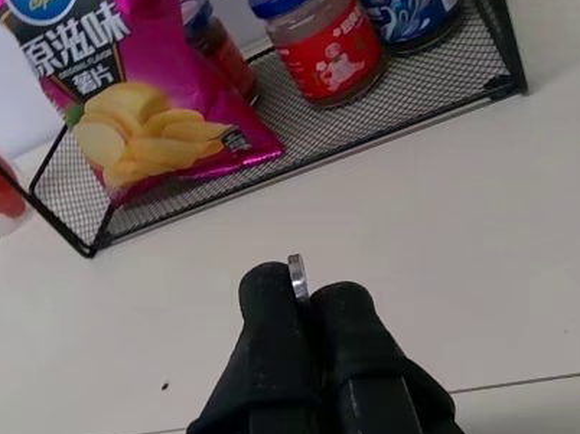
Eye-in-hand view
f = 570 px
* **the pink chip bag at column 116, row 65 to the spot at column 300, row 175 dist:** 0.125 m
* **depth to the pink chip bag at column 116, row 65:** 0.324 m
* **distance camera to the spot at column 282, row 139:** 0.386 m
